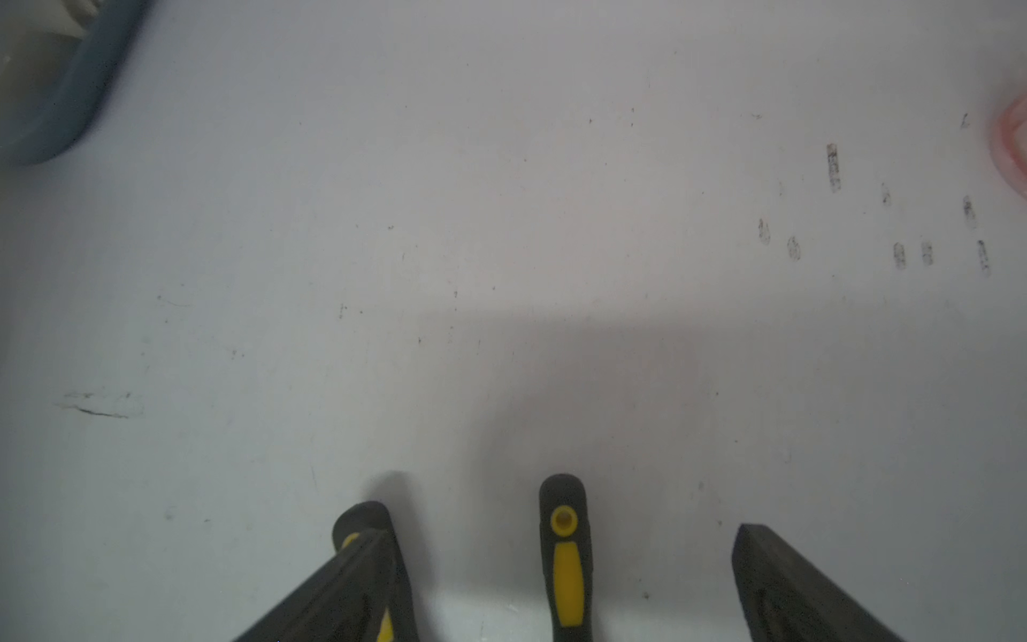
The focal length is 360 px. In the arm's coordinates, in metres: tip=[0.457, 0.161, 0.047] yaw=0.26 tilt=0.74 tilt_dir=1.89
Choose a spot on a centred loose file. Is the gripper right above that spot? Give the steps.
Centred loose file: at (565, 560)
Spot straight below the gripper: (550, 525)
Gap right in the picture ≈ 0.005 m
Gap up in the picture ≈ -0.010 m
Picture right, in the arm's axes = (cos(yaw), sin(yaw)) = (cos(0.26), sin(0.26)) = (0.966, 0.257)
Picture up, in the arm's axes = (-sin(yaw), cos(yaw)) = (-0.257, 0.966)
Move = gap right × picture right + gap up × picture up = 0.005 × (0.966, 0.257) + (-0.010) × (-0.257, 0.966) = (0.007, -0.008) m
Target = tip + move = (0.457, 0.161) + (0.007, -0.008) = (0.464, 0.153) m
Length of the move = √(0.007² + (-0.008)²) = 0.011 m
Lined up (within 0.02 m)? 0.011 < 0.02, so yes
